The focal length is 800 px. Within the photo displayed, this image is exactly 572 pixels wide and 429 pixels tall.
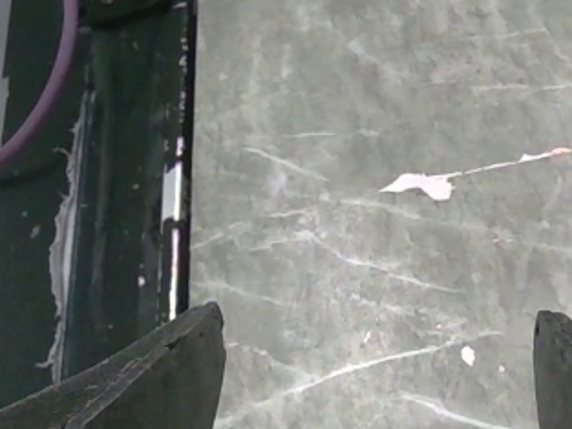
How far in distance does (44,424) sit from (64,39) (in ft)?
1.305

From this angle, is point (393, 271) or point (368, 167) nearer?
point (393, 271)

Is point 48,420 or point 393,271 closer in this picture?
point 48,420

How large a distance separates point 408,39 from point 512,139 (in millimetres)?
82

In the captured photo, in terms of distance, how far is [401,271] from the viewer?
0.351m

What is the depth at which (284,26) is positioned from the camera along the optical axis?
0.435 metres

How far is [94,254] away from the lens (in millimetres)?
427

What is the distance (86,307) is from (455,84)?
0.214 metres

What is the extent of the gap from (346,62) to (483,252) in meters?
0.130

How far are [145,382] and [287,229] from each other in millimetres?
278

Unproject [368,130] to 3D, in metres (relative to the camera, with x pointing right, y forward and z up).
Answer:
(0.041, 0.387, 0.041)

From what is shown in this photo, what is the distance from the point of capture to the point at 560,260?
0.321 m

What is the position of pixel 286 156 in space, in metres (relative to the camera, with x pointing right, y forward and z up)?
(0.001, 0.402, 0.029)

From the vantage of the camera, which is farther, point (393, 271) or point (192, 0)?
point (192, 0)

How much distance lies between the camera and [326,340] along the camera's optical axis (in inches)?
13.98

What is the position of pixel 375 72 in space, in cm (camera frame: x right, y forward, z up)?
(4.6, 39.8, 7.2)

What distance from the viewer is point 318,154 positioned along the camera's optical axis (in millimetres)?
394

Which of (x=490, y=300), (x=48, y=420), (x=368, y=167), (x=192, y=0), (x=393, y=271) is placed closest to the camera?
(x=48, y=420)

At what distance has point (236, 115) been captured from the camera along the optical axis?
0.426 m

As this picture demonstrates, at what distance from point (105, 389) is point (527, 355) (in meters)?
0.245

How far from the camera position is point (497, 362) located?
1.040ft

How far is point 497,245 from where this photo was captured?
336mm

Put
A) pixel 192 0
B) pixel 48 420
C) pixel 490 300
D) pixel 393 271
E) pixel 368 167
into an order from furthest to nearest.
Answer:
pixel 192 0 > pixel 368 167 > pixel 393 271 > pixel 490 300 > pixel 48 420
